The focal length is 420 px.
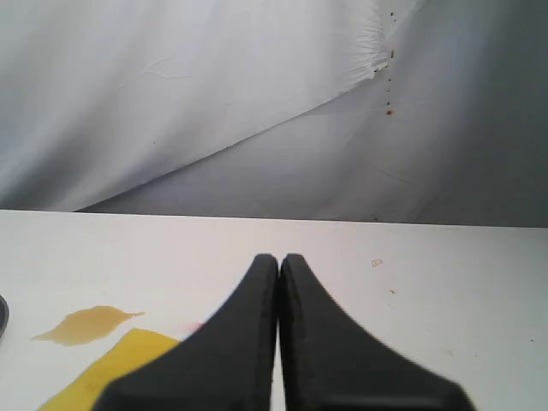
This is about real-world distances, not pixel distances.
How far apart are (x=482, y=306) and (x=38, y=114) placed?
30.25 inches

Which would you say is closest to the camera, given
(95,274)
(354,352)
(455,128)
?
(354,352)

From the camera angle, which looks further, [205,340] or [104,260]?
[104,260]

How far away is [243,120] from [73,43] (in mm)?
310

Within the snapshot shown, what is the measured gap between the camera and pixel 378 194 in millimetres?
767

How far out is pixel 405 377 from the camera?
0.06 metres

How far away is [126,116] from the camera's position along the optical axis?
0.76 meters

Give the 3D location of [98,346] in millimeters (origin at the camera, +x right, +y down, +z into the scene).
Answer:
(-180, 163, 439)

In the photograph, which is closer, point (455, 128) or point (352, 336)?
point (352, 336)

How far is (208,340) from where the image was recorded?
75mm

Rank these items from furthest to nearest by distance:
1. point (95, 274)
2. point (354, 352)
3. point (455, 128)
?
1. point (455, 128)
2. point (95, 274)
3. point (354, 352)

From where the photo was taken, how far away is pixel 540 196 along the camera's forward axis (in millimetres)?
736

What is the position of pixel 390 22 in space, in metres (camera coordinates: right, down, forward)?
(0.180, -0.255, 0.653)

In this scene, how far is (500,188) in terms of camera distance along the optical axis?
2.425ft

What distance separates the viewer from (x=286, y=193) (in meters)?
0.79

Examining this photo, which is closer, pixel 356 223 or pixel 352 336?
pixel 352 336

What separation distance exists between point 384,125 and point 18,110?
65.2 cm

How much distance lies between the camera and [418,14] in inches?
25.40

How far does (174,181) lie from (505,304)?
1.874ft

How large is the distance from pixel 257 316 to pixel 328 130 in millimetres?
666

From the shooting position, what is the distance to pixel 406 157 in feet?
2.41

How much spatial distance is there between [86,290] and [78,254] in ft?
0.36

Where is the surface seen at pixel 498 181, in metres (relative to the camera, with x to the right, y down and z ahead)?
(0.390, -0.012, 0.735)
